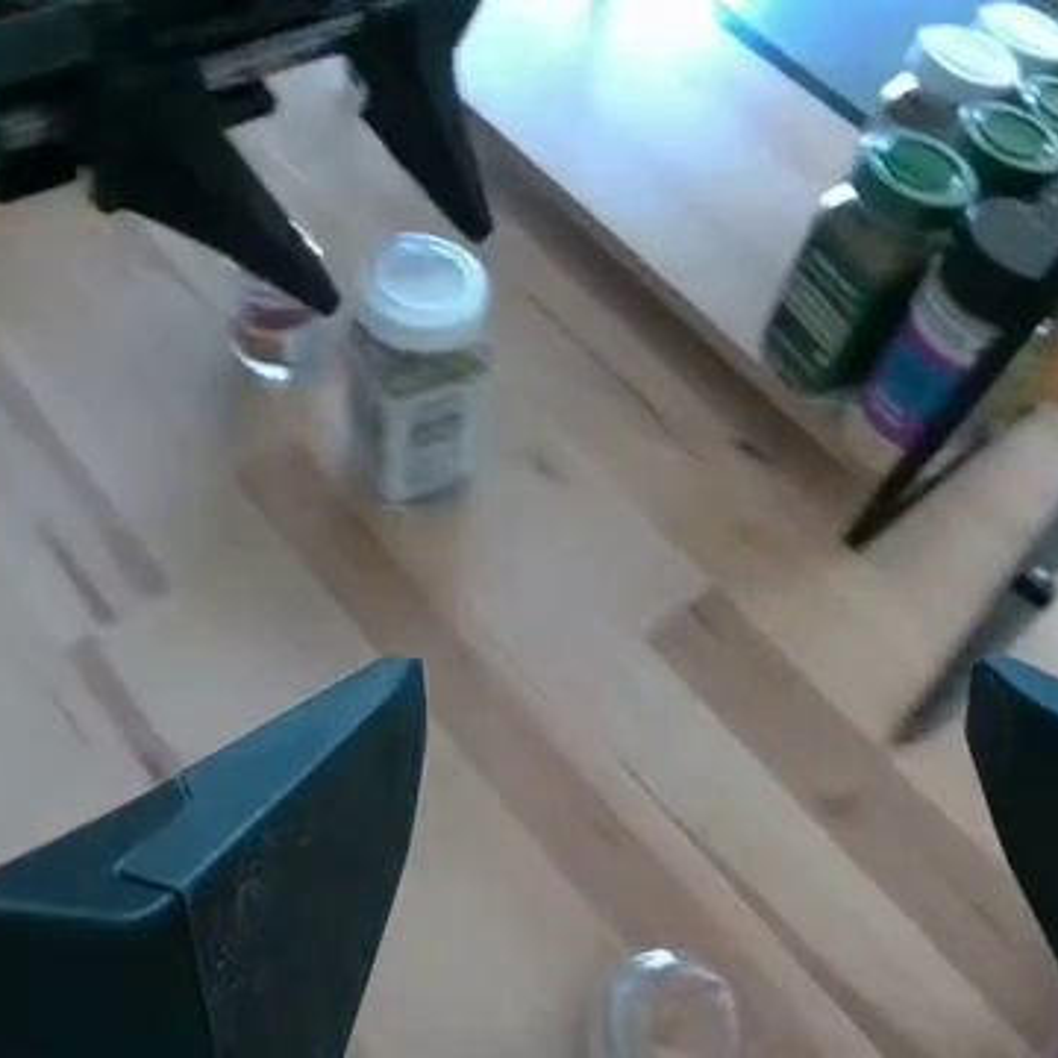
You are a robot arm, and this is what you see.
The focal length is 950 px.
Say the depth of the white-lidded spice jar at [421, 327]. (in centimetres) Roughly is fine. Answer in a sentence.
The camera is separated from the white-lidded spice jar at [421, 327] by 32 cm.
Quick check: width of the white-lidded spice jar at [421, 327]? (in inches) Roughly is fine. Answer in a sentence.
The white-lidded spice jar at [421, 327] is roughly 2 in across.
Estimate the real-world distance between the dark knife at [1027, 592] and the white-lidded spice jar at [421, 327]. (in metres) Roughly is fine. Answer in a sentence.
The Euclidean distance from the dark knife at [1027, 592] to the white-lidded spice jar at [421, 327] measures 0.30 m.
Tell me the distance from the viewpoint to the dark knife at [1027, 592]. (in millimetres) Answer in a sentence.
In camera coordinates, the dark knife at [1027, 592] has a depth of 434 mm.
